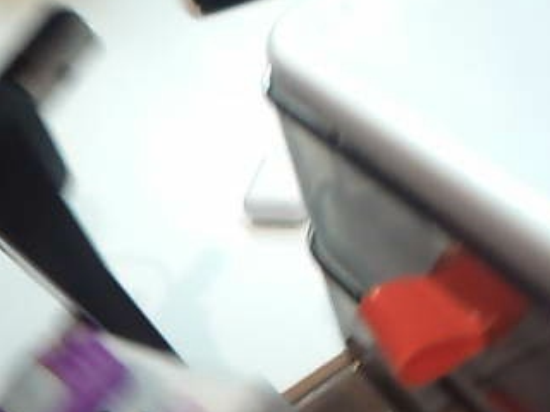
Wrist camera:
Q: Need the closer of the spot at [401, 158] and the spot at [231, 347] to the camera.
A: The spot at [401, 158] is nearer the lens.
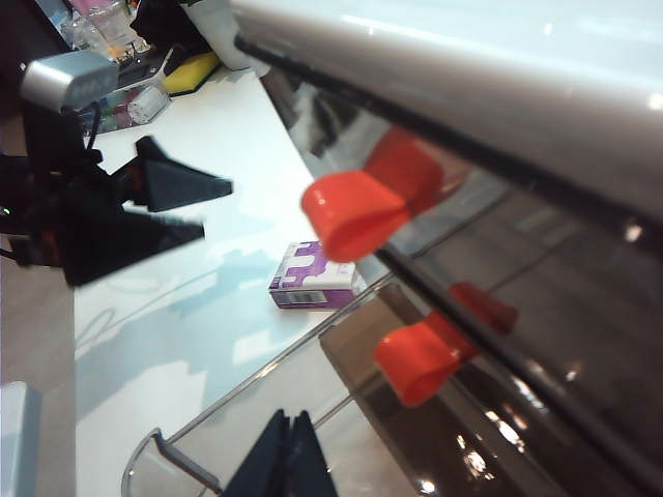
Q: Need the closer of the spot at [45, 204] and the spot at [346, 249] to the camera.
A: The spot at [346, 249] is nearer the lens.
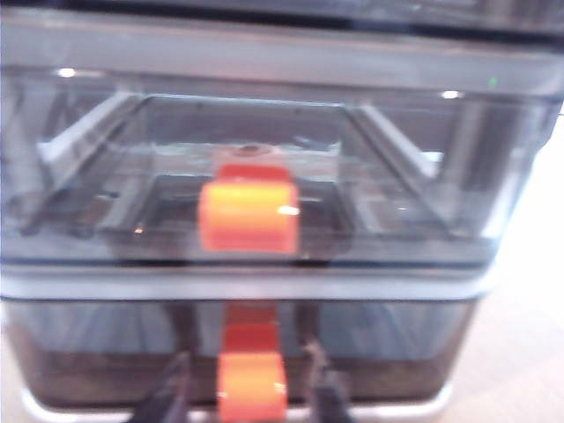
Q: Need the closer of the spot at [160, 405] and the spot at [548, 331] to the camera.
A: The spot at [160, 405] is nearer the lens.
